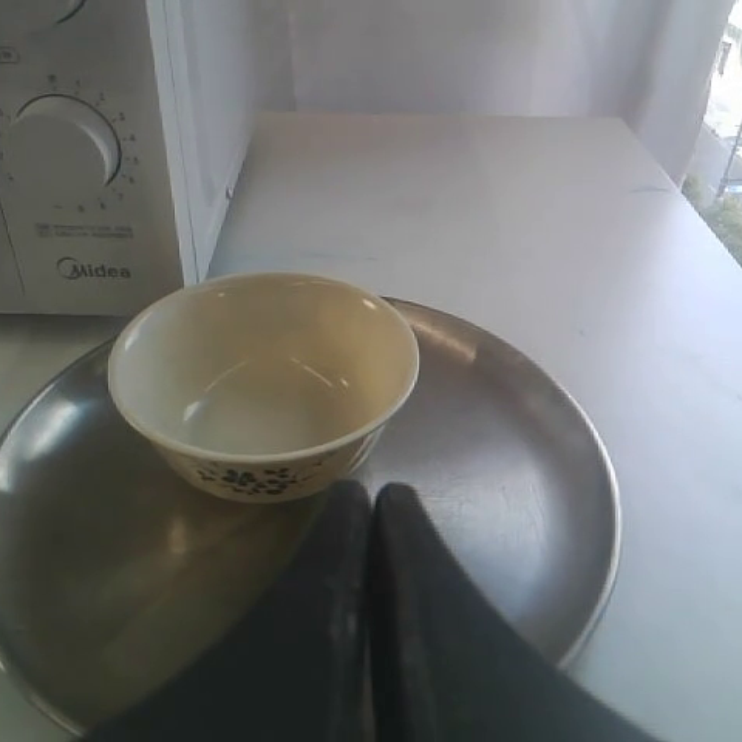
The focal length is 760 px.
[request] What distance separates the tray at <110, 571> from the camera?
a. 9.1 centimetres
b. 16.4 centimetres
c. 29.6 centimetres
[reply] c.
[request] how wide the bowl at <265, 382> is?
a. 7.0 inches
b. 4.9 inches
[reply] b.
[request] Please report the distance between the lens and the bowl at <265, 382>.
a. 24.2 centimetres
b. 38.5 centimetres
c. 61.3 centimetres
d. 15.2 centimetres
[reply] b.
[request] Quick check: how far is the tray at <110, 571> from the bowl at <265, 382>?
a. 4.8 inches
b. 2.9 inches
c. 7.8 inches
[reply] a.
